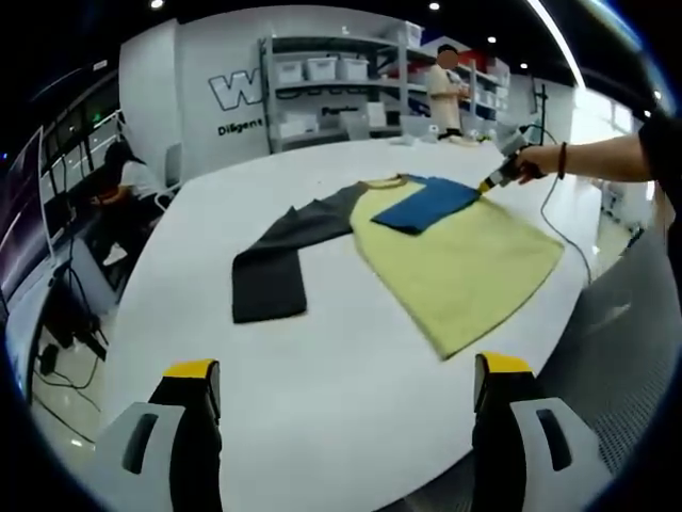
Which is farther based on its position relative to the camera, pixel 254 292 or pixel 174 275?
pixel 174 275

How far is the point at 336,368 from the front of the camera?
18.2 centimetres

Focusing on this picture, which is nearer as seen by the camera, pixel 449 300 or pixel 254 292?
pixel 449 300

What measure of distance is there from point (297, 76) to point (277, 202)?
198.9 centimetres

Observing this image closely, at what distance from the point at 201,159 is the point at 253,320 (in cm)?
262.6

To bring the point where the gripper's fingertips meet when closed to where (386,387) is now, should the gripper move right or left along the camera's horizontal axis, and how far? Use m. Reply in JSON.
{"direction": "right", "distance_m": 0.037}

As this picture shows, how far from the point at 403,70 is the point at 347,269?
2767 mm

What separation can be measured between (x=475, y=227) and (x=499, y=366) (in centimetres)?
33.8

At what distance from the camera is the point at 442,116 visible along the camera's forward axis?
1651 mm

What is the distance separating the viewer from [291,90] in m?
2.108

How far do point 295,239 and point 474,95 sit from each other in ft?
12.599

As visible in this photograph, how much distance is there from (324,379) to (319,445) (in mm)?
61

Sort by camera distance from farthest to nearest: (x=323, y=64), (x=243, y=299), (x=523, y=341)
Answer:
(x=323, y=64) > (x=243, y=299) > (x=523, y=341)

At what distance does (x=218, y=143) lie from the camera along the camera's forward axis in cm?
204.8

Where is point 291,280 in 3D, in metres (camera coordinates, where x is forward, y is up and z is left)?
(0.276, -0.030, 0.068)

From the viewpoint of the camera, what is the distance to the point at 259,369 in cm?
18.1

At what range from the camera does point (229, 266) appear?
0.309 m

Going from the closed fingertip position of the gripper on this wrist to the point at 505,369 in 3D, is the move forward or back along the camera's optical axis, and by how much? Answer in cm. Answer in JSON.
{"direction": "back", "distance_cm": 5.4}

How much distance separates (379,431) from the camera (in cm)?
13.4

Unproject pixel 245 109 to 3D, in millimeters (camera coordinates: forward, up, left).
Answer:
(1996, 1660, 1135)

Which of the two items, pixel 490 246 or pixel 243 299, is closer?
pixel 243 299

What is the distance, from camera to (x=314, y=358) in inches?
7.51

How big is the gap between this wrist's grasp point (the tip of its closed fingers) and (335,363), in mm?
78

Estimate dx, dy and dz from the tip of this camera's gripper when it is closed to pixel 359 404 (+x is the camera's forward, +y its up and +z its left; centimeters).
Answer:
(2.9, -6.9, -1.4)

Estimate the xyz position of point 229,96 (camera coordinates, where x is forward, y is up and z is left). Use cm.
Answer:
(181.8, 177.7, 129.6)

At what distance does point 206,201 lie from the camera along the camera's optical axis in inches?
22.16

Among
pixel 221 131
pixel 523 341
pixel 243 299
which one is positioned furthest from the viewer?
pixel 221 131
